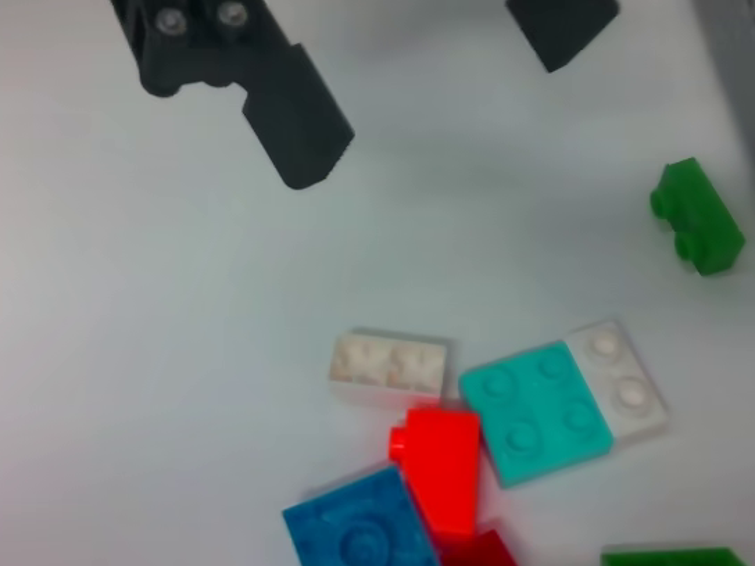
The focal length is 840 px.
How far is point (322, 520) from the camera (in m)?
0.215
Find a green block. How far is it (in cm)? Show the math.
Location: (686, 200)
Endpoints: (665, 169), (725, 270)
Apparent size = sqrt((725 - 665)^2 + (270 - 169)^2) = 117 px
True size: about 3.4 cm
Depth = focal length * true size / apparent size = 840 * 3.4 / 117 = 24.4 cm
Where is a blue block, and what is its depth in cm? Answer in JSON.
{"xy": [368, 561], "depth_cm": 20.9}
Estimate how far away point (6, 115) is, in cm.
29.3
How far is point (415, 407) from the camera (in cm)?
22.8
